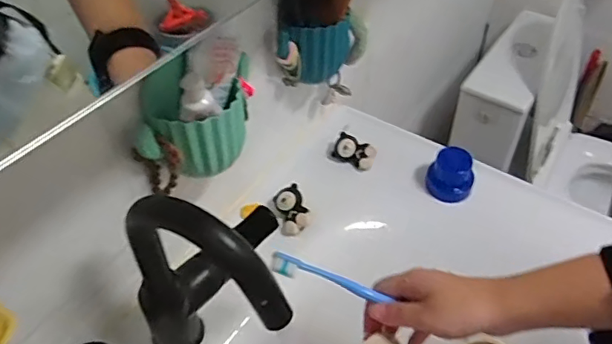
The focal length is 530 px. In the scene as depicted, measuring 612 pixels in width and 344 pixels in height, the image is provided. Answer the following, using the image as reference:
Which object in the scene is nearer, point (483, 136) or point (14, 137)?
point (14, 137)

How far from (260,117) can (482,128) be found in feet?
2.01

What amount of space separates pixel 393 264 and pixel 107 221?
341 millimetres

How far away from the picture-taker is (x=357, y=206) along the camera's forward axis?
2.177 feet

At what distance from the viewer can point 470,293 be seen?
394 mm

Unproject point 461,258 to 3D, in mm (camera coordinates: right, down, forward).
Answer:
(199, 110, 660)

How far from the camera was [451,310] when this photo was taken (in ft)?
1.29

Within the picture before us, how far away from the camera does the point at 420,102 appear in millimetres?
1533

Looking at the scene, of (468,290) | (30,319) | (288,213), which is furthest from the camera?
(288,213)

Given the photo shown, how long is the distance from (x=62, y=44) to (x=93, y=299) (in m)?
0.47

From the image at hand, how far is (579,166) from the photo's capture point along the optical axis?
4.451 ft

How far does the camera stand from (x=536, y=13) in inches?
48.67

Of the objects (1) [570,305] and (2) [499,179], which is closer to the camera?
(1) [570,305]

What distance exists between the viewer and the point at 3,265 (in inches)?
18.93

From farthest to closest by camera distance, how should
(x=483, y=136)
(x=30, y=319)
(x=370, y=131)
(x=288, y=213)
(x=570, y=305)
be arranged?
1. (x=483, y=136)
2. (x=370, y=131)
3. (x=288, y=213)
4. (x=30, y=319)
5. (x=570, y=305)

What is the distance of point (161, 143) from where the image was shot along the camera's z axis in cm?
45.6

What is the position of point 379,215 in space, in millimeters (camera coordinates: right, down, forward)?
(94, 54, 661)

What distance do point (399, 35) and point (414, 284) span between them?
1.05 meters

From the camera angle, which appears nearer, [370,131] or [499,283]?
[499,283]

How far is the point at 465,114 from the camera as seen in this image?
1071 mm

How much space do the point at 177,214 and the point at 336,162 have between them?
0.36 metres

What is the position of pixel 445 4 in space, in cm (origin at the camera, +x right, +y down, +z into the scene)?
(34.4, -41.3, 125.4)

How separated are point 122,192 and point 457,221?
15.40 inches
